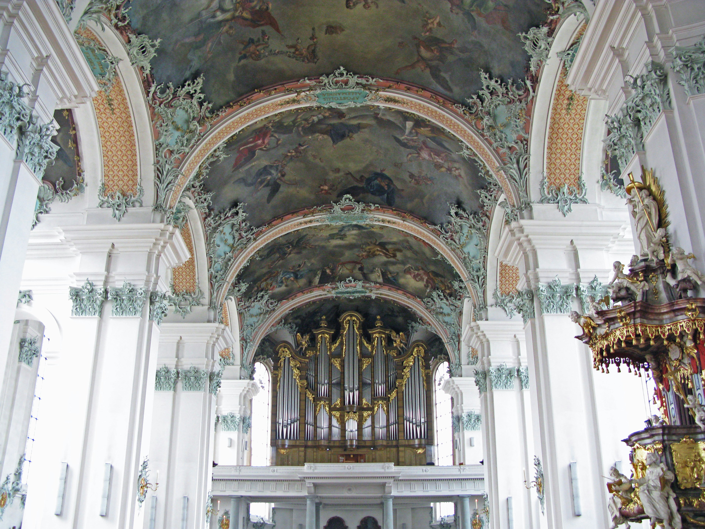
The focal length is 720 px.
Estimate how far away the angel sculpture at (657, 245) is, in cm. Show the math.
Edge pixels: (658, 228), (656, 259)
Actual size ≈ 30.0 cm
Size in pixels = √((658 − 656)² + (259 − 228)²) = 31 px
Distance from the camera = focal length × actual size / size in pixels = 720 × 30.0 / 31 = 696.8 cm
